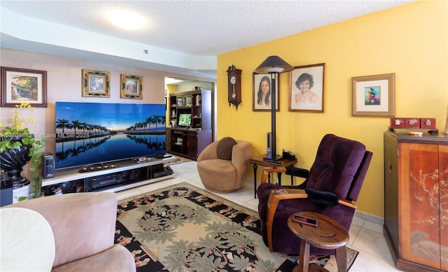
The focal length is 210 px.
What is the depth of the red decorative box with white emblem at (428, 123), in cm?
199.9
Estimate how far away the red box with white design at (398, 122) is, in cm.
212.9
